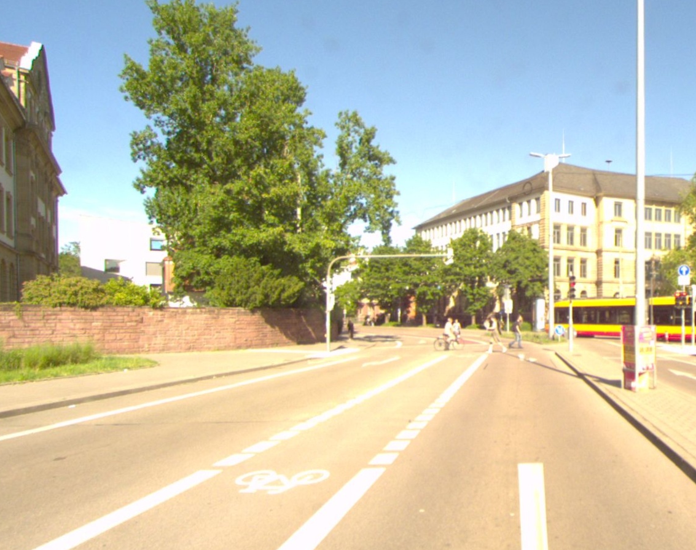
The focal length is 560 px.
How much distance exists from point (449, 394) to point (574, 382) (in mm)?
3414

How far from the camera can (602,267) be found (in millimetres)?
72876

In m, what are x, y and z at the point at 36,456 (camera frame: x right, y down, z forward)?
(-3.98, 2.52, 9.05)

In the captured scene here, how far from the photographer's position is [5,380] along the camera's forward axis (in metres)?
16.9

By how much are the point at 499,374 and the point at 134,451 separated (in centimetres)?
1063

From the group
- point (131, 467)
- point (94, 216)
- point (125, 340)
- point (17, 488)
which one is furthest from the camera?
point (94, 216)

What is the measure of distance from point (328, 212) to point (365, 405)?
28487mm

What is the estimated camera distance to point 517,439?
24.0ft

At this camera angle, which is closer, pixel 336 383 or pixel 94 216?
pixel 336 383

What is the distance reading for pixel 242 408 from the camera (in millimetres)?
12552

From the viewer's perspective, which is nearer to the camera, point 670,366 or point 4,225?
point 670,366

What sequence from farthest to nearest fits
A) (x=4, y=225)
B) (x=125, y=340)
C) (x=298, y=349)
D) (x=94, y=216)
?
(x=94, y=216) > (x=4, y=225) > (x=298, y=349) > (x=125, y=340)

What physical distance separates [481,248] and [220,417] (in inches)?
2716

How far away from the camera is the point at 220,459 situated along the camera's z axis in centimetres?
771

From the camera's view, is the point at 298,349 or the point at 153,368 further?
the point at 298,349

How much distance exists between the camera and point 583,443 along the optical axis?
6756 mm

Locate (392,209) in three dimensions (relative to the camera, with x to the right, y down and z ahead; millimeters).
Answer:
(3178, -4083, 36134)

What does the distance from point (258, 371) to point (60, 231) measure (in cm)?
5886

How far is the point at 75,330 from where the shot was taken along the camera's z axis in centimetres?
2797

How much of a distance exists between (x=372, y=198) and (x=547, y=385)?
965 inches

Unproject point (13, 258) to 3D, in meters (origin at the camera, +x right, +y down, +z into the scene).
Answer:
(-21.10, -0.78, 46.64)

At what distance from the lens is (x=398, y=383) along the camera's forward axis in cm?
1547

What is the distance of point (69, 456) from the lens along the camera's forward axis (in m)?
8.76
